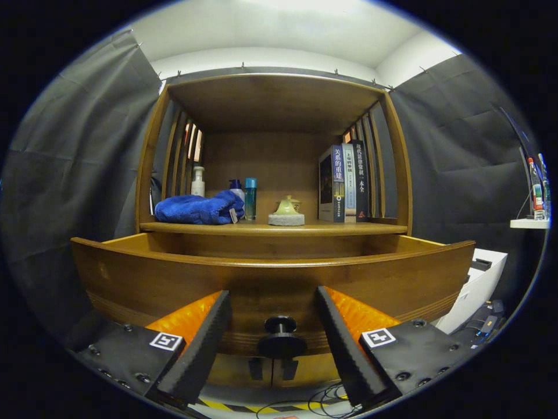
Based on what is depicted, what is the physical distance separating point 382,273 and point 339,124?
2.040ft

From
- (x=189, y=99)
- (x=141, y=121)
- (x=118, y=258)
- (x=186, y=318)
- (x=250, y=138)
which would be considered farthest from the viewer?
(x=141, y=121)

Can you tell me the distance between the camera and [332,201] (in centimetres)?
53.5

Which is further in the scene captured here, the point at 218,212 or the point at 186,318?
the point at 218,212

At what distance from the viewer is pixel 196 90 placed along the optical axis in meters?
0.368

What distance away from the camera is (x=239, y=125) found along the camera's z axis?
630 mm

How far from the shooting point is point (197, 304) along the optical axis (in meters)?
0.112

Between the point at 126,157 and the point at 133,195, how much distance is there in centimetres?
28.2

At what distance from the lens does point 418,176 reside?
3.596 ft

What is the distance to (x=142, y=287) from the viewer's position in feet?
0.467

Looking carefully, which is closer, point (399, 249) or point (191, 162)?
point (399, 249)

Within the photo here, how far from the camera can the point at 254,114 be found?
55.0cm

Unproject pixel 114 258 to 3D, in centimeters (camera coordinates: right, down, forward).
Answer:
(-17.8, 5.8, 14.0)

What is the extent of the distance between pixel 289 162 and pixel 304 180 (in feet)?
0.326

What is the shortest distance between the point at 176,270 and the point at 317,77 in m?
0.512

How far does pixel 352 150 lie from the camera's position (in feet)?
1.701

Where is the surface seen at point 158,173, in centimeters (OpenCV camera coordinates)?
(-77.9, -28.1, 103.7)
